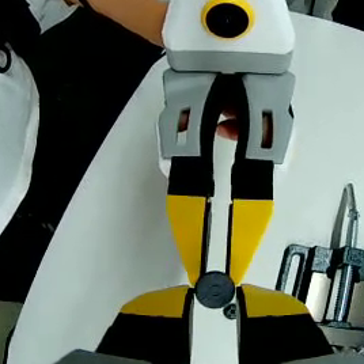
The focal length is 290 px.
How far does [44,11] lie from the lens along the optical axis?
85.9 cm

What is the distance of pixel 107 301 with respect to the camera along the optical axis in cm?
31.4

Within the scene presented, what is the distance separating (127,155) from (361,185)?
0.331 metres

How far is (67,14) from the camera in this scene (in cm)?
90.4

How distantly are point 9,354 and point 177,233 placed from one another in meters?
0.347

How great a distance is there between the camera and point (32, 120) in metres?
0.331

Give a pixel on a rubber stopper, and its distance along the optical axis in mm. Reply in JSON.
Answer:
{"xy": [213, 287], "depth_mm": 125}

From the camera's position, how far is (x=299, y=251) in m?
0.308

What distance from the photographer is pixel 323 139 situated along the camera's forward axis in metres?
0.375

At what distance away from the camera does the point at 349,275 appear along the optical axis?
10.08 inches

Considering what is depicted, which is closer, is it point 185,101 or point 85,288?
point 185,101

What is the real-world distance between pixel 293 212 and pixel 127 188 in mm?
217

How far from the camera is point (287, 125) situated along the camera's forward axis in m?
0.151

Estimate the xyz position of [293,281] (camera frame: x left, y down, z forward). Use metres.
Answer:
(-0.124, 0.118, 0.298)

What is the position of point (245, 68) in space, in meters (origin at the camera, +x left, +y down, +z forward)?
(-0.037, -0.067, 0.157)

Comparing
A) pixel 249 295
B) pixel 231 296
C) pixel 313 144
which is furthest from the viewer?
pixel 313 144

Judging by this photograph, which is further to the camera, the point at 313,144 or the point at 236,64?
the point at 313,144

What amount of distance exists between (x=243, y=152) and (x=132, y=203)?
240mm
